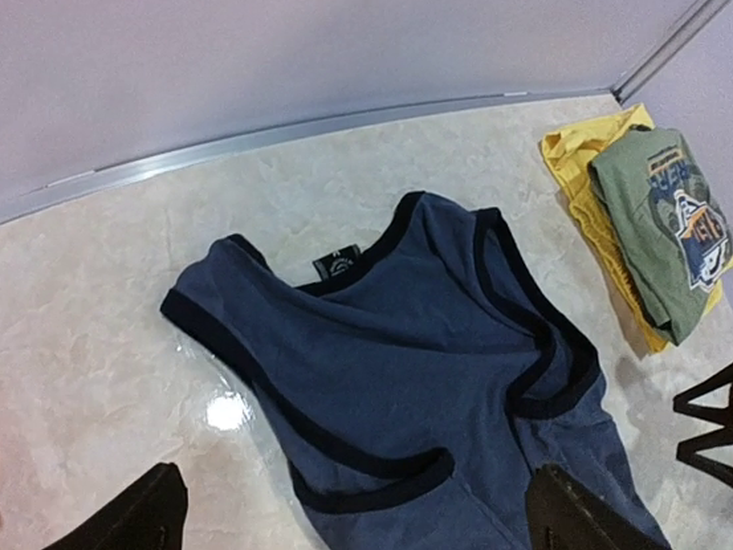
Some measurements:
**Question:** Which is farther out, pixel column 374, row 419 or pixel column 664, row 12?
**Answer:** Pixel column 664, row 12

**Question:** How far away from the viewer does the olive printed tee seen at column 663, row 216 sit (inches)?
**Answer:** 15.8 in

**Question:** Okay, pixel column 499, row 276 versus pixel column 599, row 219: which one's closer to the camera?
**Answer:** Pixel column 499, row 276

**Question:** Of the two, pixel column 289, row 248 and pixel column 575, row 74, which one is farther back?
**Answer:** Pixel column 575, row 74

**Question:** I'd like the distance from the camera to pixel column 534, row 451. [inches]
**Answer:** 13.4 in

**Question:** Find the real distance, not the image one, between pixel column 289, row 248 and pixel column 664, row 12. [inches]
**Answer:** 23.9 in

